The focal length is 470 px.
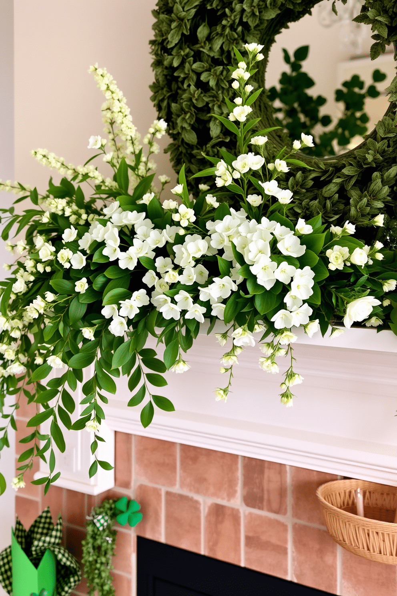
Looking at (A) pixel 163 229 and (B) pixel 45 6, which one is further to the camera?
(B) pixel 45 6

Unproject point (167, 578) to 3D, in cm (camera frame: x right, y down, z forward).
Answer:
(-8, 69, 116)

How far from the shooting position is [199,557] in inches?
43.5

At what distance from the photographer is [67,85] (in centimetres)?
130

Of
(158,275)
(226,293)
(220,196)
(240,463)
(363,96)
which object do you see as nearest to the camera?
(226,293)

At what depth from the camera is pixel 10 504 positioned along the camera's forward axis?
153 centimetres

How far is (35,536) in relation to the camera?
1252mm

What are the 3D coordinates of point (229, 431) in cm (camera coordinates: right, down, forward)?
(6, 27, 95)

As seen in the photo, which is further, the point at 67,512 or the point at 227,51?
the point at 67,512

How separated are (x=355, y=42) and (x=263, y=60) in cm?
112

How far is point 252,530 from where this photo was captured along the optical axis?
1021 millimetres

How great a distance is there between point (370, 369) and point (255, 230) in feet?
1.15

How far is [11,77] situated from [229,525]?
1.41 meters

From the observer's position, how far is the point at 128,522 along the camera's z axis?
1.16 m

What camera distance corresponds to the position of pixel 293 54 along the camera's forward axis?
5.32 ft

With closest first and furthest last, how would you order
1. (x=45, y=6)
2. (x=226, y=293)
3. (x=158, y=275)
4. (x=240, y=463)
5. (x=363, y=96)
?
(x=226, y=293)
(x=158, y=275)
(x=240, y=463)
(x=45, y=6)
(x=363, y=96)

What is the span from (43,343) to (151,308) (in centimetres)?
22

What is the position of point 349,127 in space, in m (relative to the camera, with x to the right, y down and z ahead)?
(0.54, -0.61, 1.69)

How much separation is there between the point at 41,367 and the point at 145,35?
0.87 m

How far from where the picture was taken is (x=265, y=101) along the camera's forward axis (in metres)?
0.97

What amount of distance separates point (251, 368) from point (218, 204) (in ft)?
1.20

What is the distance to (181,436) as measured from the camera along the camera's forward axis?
105 cm
